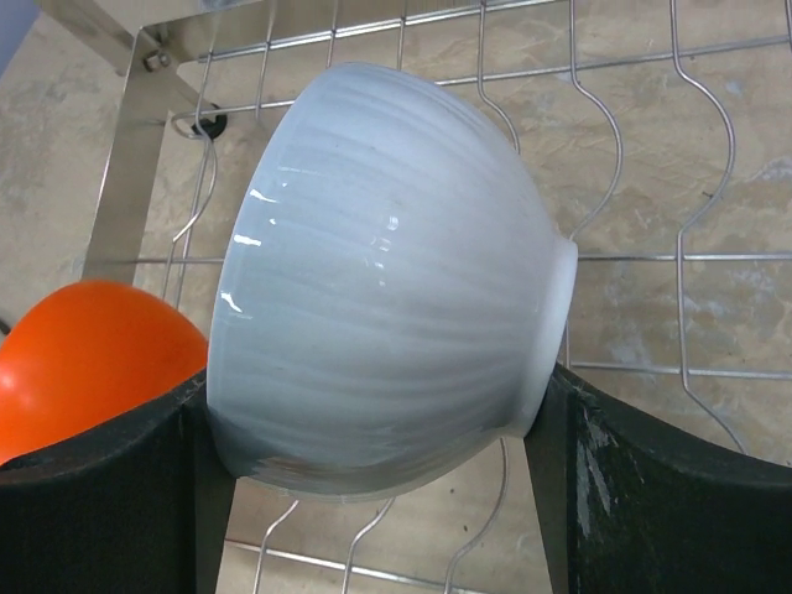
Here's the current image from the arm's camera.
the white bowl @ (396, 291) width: 6.8 cm
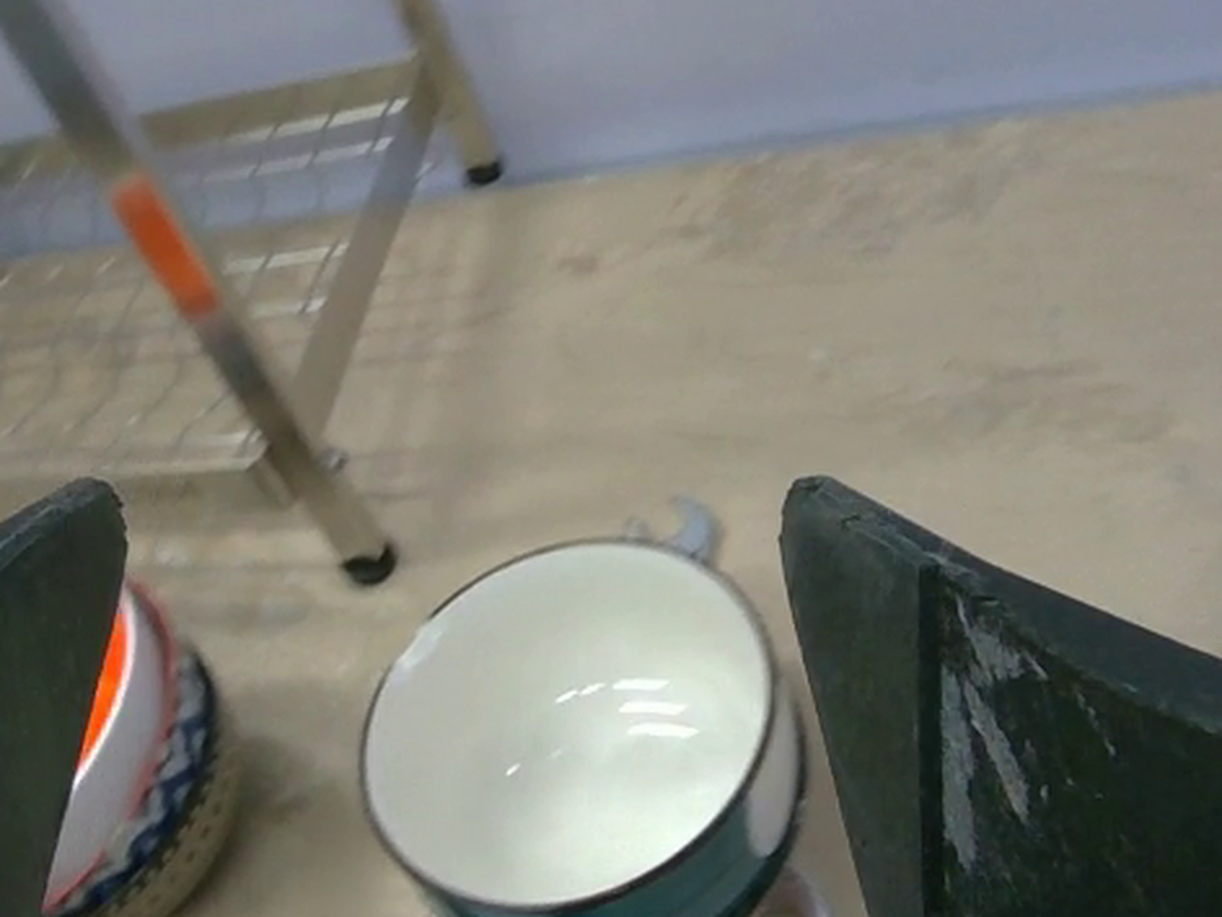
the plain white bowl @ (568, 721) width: 10.9 cm
